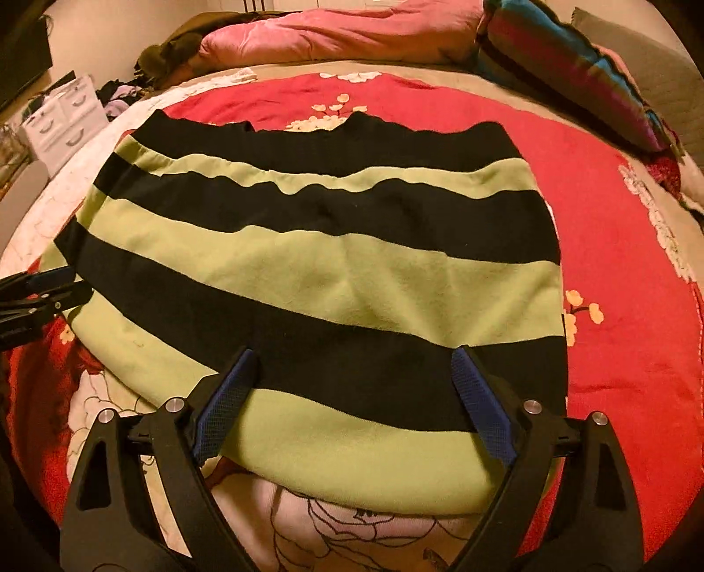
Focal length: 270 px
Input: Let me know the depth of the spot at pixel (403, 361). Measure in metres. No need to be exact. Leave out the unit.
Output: 0.10
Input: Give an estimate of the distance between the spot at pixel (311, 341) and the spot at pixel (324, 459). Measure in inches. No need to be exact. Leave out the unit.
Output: 2
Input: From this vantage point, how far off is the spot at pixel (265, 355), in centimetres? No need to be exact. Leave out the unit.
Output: 10
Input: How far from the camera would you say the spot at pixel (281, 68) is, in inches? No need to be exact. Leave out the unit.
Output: 20
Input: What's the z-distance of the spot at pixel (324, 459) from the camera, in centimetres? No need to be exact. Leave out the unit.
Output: 8
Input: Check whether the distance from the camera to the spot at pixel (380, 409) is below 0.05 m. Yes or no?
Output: No
